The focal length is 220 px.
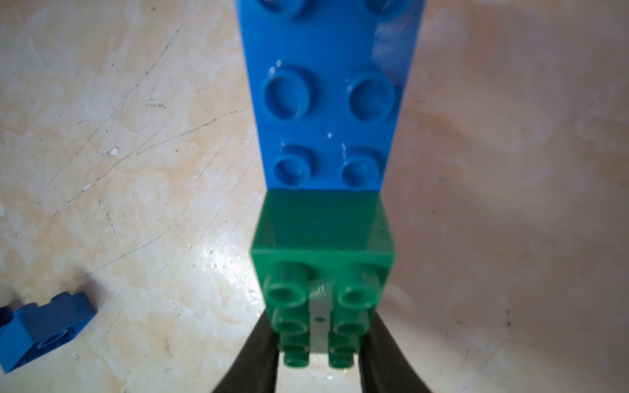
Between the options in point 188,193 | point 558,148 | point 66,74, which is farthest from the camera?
point 66,74

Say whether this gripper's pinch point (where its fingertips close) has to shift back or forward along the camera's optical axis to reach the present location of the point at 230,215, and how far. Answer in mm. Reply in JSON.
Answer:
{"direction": "forward", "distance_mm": 44}

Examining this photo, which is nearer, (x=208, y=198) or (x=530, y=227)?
(x=530, y=227)

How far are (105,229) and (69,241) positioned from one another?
35 millimetres

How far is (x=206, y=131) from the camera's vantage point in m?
0.143

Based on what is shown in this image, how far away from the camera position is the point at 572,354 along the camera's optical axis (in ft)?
0.346

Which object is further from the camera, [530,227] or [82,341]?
[82,341]

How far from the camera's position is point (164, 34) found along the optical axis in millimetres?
149

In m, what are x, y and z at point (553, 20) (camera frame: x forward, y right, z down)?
(0.108, 0.117, -0.079)

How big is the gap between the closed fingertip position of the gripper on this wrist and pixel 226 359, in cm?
8.7

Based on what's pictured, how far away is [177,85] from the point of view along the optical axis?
14.7 cm

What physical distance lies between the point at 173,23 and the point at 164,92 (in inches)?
1.72

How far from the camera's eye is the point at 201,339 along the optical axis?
143 mm

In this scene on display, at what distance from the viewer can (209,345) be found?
0.465ft

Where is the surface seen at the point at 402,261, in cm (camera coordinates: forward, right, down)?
(12.0, 4.7, 3.5)

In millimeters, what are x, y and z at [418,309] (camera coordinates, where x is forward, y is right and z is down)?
(119, 55, 58)

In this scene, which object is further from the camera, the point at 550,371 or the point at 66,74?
the point at 66,74

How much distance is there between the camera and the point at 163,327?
0.148 meters

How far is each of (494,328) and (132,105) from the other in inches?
10.02

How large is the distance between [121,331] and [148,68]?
6.79 inches

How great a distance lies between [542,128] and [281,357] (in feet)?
0.593

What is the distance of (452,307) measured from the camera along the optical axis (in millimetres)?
115

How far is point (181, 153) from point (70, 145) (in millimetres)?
96

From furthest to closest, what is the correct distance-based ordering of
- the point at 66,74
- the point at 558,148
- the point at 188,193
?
the point at 66,74 → the point at 188,193 → the point at 558,148

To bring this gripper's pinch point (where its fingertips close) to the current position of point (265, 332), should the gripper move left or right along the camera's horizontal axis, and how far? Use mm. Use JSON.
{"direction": "left", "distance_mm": 18}

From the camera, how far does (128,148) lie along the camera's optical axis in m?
0.154

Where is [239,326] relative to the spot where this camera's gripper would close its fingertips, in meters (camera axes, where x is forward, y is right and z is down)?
(0.043, -0.049, 0.027)
